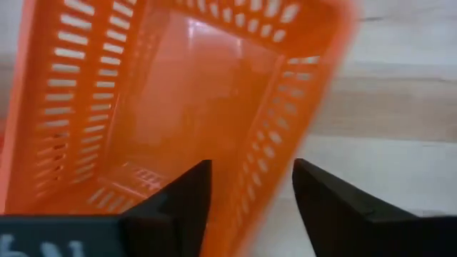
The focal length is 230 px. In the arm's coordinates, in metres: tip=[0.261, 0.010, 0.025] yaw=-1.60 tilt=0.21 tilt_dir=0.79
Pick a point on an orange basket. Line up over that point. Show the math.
Orange basket: at (164, 84)
Where the gripper would land: (253, 151)
Error right in the image ≈ -0.058 m
Error up in the image ≈ 0.037 m
Image right, in the arm's axes = (cos(yaw), sin(yaw)) = (cos(-1.60), sin(-1.60)) = (-0.029, -1.000)
Image up, in the arm's axes = (-sin(yaw), cos(yaw)) = (1.000, -0.029)
Move = error right * image right + error up * image up = -0.058 * (-0.029, -1.000) + 0.037 * (1.000, -0.029) = (0.039, 0.057) m
Goal = tip + move = (0.261, 0.010) + (0.039, 0.057) = (0.300, 0.067) m
Distance to move = sqrt(0.039^2 + 0.057^2) = 0.069 m
Already lined up (within 0.02 m)? 0.069 >= 0.02, so no
